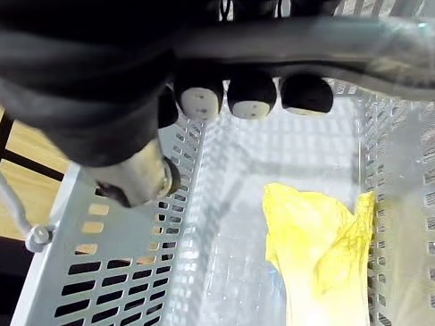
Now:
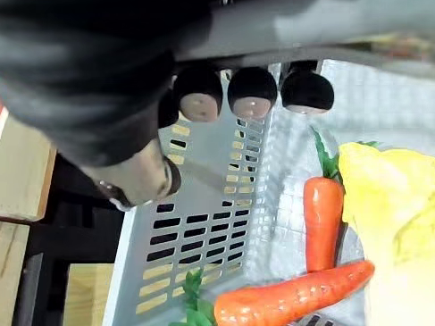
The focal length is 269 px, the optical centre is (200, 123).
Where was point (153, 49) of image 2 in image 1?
on the gripper
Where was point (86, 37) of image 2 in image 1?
on the gripper
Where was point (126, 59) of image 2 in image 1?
on the gripper
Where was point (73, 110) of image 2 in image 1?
on the gripper
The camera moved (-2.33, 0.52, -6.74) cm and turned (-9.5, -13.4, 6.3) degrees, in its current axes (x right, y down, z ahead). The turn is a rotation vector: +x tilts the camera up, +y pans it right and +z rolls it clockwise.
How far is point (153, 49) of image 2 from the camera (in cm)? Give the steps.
Match in image 1: it moves with the camera, so can't triangulate
Depth: about 5.9 cm
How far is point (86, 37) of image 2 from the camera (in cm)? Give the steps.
Match in image 1: it moves with the camera, so can't triangulate
Depth: about 4.9 cm
